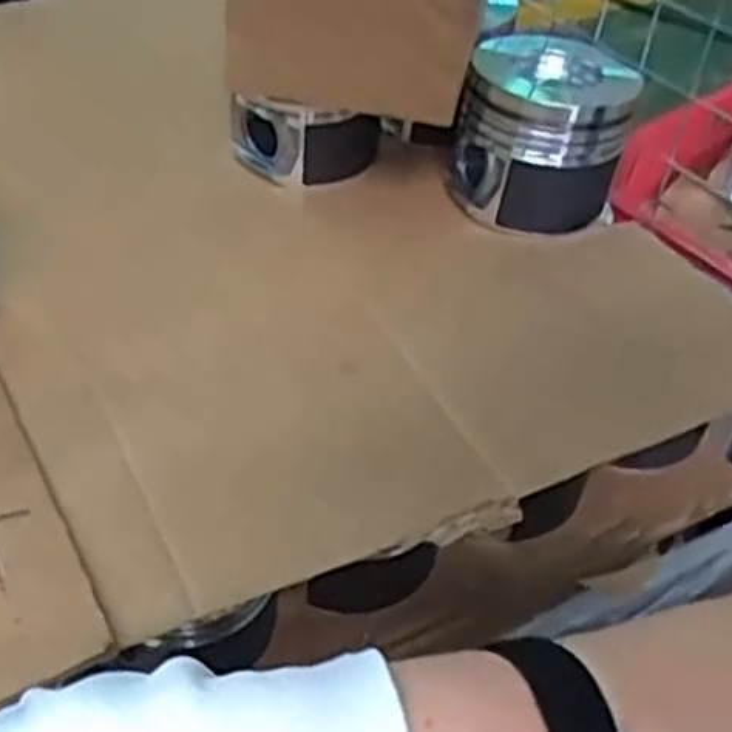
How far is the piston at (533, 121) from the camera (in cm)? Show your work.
Endpoints: (561, 33), (518, 233)
True size ≈ 14.2 cm
Size in pixels = sqrt((561 - 518)^2 + (233 - 33)^2) = 205 px
Focal length ≈ 1000 px
Distance from the camera = focal length * true size / size in pixels = 1000 * 14.2 / 205 = 69.3 cm
